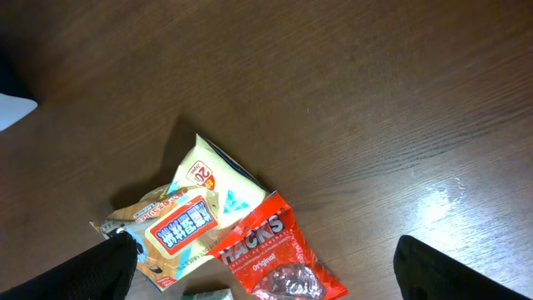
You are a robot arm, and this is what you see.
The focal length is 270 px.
sideways move needed to align with the packet at [186, 215] in cm? Answer in JSON. Use signs: + is left. Answer: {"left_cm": 9.3}
Measure the gap from the fingertips to the snack bag at [265, 252]. [cm] Answer in JSON. Answer: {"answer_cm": 23.4}
